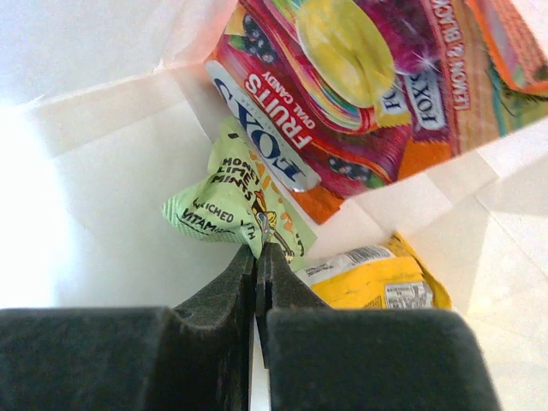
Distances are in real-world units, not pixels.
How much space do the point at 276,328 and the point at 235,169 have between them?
0.352 feet

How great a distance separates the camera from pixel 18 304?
12.7 centimetres

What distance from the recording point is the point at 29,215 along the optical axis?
0.139 metres

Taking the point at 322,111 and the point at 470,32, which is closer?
the point at 470,32

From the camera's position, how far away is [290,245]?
163 millimetres

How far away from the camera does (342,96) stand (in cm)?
16.5

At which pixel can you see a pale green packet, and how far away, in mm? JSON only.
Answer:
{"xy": [224, 205], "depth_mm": 121}

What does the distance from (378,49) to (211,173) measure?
0.090 meters

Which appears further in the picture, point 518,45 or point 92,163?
point 92,163

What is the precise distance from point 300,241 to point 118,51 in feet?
0.474

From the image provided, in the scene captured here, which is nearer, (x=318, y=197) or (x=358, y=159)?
(x=358, y=159)

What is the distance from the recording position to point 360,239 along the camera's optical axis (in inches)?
9.18

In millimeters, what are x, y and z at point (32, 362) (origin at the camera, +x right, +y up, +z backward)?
(-23, -14, -31)

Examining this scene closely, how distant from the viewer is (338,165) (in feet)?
0.614

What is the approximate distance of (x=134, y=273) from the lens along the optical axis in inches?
5.97

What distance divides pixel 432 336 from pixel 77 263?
148 mm

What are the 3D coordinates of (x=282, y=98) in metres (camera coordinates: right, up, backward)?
(0.003, 0.059, -0.181)

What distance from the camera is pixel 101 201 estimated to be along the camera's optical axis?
0.512ft
